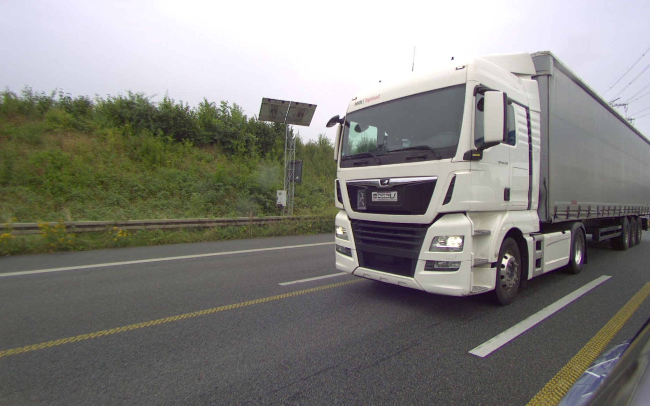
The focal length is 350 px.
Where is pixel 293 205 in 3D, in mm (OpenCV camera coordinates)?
(-1621, 121, 17538)

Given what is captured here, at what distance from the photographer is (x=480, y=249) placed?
4811mm

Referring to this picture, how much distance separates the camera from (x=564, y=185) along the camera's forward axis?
6546 millimetres

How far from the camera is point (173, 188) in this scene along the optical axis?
16.5 meters

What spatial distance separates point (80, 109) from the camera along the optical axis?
18.8 metres

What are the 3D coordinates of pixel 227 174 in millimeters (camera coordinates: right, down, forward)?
(-5272, -1448, 18534)

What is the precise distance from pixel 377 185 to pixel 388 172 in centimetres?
28

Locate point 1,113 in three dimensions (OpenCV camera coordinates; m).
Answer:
(-15.44, -4.13, 16.16)

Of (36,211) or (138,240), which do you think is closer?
(138,240)

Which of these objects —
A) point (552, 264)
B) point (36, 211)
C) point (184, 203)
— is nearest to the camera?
point (552, 264)

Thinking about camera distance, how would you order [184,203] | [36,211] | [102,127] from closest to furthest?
[36,211] → [184,203] → [102,127]

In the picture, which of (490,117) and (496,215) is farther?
(496,215)

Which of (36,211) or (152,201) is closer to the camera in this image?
(36,211)

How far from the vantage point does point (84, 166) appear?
15.5 metres

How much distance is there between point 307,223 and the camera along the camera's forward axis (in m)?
15.4

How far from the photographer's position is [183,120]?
819 inches

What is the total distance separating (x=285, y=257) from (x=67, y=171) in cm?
1086

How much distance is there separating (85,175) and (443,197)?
621 inches

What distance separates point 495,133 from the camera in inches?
169

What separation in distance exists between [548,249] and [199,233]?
1044 centimetres

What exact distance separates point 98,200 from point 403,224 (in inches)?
554

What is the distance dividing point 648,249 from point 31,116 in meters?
26.1

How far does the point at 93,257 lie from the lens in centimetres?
841
